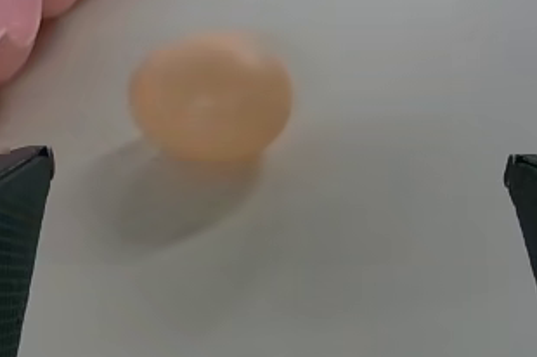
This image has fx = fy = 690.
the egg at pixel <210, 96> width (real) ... 0.046 m
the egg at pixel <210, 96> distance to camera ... 0.184 m
